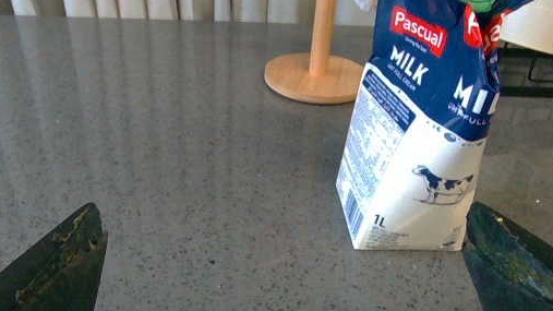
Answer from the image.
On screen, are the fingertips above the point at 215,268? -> yes
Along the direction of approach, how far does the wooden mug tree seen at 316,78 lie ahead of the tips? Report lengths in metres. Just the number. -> 0.390
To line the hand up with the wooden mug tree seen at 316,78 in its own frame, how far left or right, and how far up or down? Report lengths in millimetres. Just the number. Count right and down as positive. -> [+85, +147]
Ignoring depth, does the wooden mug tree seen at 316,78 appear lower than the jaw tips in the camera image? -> no
